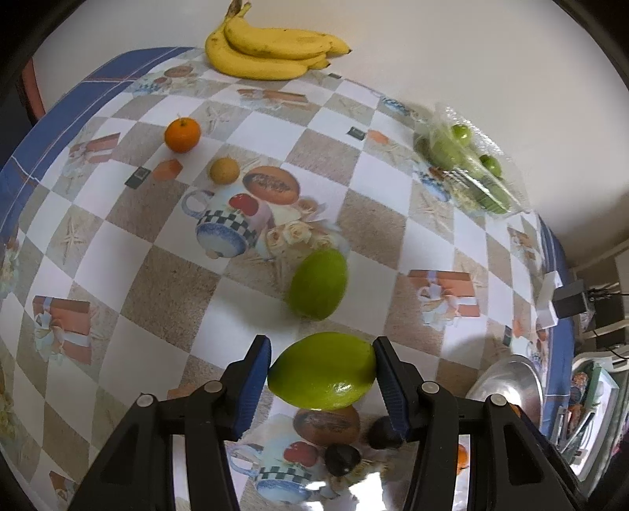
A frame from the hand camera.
Query: In this picture, how far from the camera is the point at column 196, row 163? Roughly is fine. Reply in plain English.
Result: Around 7 in.
Query: In this picture, how far from the camera is the point at column 296, row 222? Roughly is fine. Reply in plain English.
Result: Around 8 in.
Query: In this picture, how far from the camera is the point at column 347, row 205? Roughly is fine. Reply in plain English.
Result: Around 8 in.
Query: In this picture, how far from the camera is the point at column 490, row 177? Roughly is fine. Reply in plain English.
Result: Around 9 in.
Query: In this picture, how far from the camera is the point at column 250, row 251? Roughly is fine. Reply in plain English.
Result: Around 7 in.
Query: In this picture, how far from the camera is the point at column 486, row 176? Roughly is fine. Reply in plain English.
Result: Around 9 in.
Query: Need depth of the point at column 148, row 136 from the camera. Roughly is fine. Reply in plain English.
Result: About 7 in.
